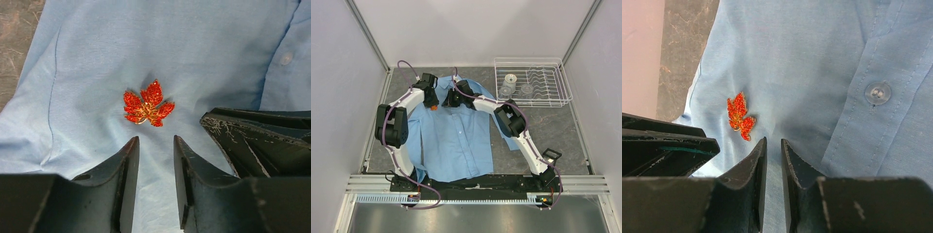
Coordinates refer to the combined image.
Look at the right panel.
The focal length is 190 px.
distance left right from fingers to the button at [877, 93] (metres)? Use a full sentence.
The side-to-side move that centers the gripper on the button at [877, 93] is 0.054 m right.
